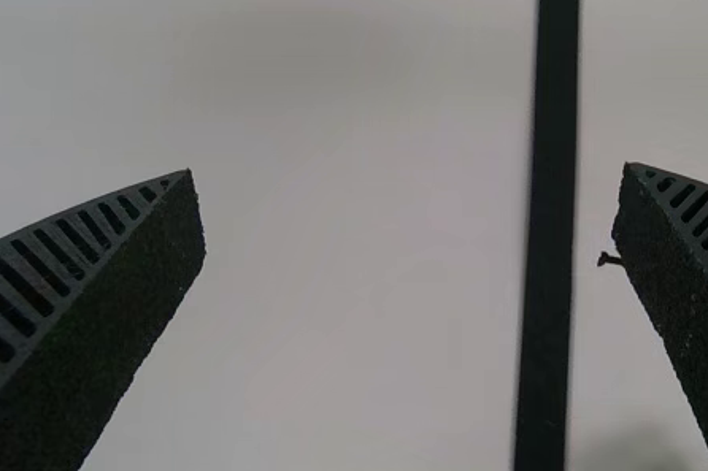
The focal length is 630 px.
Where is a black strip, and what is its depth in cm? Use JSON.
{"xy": [540, 413], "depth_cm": 28.5}
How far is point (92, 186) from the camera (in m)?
0.328
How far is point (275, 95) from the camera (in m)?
0.338
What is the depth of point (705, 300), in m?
0.087
